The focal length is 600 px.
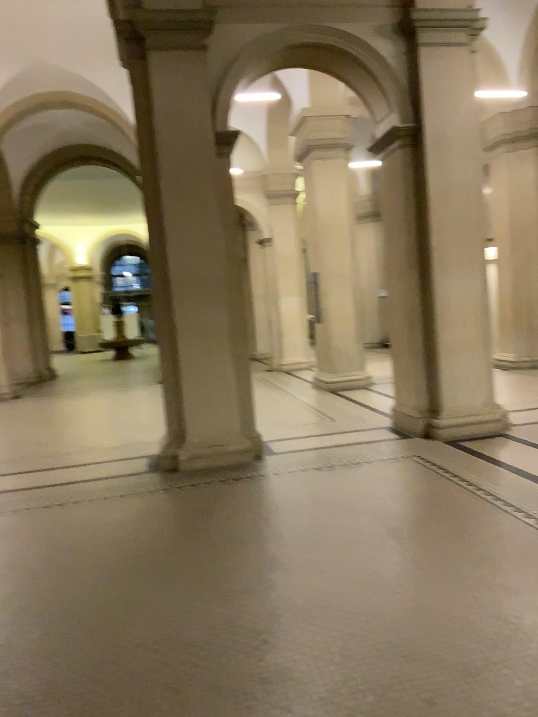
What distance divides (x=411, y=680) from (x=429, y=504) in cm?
204

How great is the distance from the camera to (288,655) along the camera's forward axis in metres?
2.54

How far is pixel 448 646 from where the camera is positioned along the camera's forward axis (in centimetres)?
249

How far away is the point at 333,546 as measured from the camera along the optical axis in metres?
3.64

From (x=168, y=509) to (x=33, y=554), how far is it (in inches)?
40.3

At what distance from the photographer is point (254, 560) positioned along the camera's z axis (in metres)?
3.53

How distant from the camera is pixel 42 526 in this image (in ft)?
14.6

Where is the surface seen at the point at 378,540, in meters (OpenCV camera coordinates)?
(0.68, 1.17, 3.66)

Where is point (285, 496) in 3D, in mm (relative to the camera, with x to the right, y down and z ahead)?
(142, 1142, 4695)

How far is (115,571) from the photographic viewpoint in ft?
11.6

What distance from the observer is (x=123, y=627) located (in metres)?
2.87

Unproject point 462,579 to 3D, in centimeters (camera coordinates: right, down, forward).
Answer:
(100, 118, 306)

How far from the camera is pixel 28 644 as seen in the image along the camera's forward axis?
2801 mm

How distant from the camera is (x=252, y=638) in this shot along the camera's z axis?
269cm
